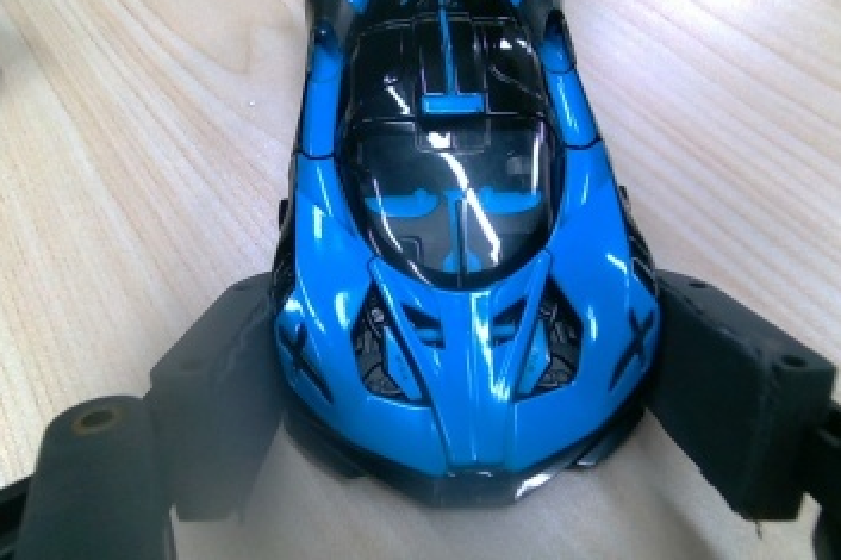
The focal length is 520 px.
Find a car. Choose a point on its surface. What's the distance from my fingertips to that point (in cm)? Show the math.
Where the fingertips would meet: at (456, 303), depth ≈ 11.2 cm
Car: at (463, 291), depth ≈ 7.5 cm
Ahead = object depth − fingertip depth = 7.5 − 11.2 = -3.7 cm
Right of the fingertips ≈ -0.2 cm
Down from the fingertips ≈ -0.4 cm
Distance = √(ahead² + right² + down²) = √((-3.7)² + (-0.2)² + (-0.4)²) = 3.7 cm
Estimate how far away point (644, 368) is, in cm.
7.7
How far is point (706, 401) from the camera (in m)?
0.071
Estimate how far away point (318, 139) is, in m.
0.088
